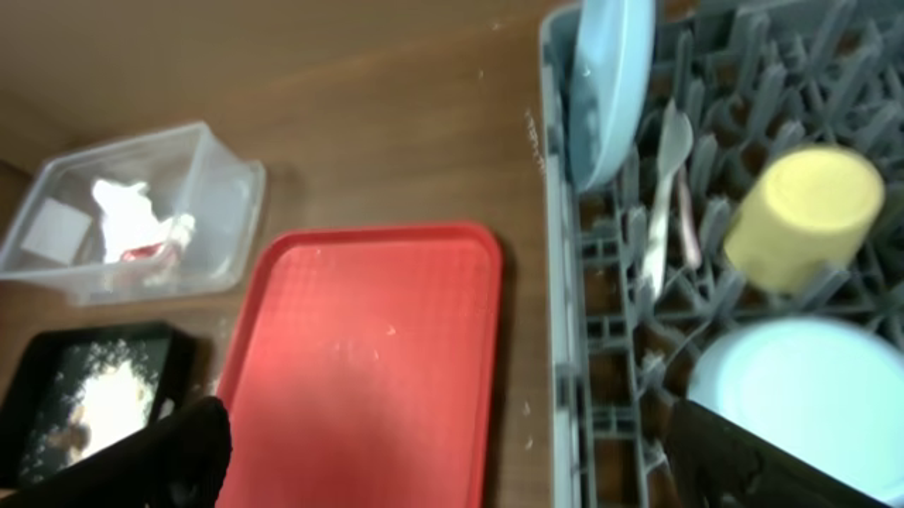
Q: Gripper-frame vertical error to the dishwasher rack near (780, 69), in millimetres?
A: 56 millimetres up
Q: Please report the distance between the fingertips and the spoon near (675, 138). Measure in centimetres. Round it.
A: 35 centimetres
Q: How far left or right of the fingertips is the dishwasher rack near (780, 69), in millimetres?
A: 234 millimetres right
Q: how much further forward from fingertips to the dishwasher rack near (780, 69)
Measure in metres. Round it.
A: 0.28 metres
